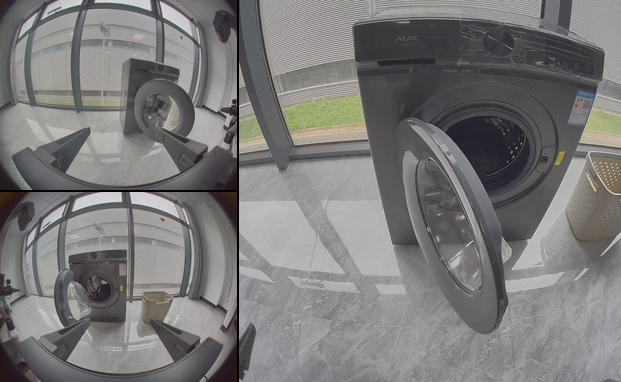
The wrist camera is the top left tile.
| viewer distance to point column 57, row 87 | 1109 mm |
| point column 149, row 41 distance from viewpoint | 1024 mm |
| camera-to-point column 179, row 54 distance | 1068 mm |
